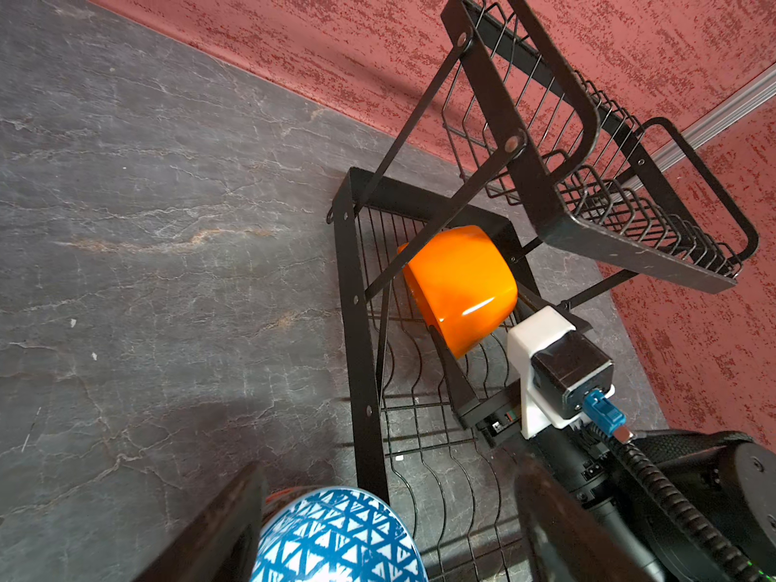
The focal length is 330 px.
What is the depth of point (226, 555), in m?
0.075
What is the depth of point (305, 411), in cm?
29.8
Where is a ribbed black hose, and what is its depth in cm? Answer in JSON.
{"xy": [689, 520], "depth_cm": 16.2}
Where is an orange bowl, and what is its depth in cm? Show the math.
Pixel: (460, 280)
Opposite edges: (423, 316), (500, 255)
Span in pixels = √((500 - 423)² + (316 - 255)²) = 98 px
Actual span ≈ 8.6 cm
Distance from the camera = focal length · actual span / span in pixels = 330 · 8.6 / 98 = 29.0 cm
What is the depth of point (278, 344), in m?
0.312
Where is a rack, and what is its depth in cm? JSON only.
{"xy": [525, 134], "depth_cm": 17.2}
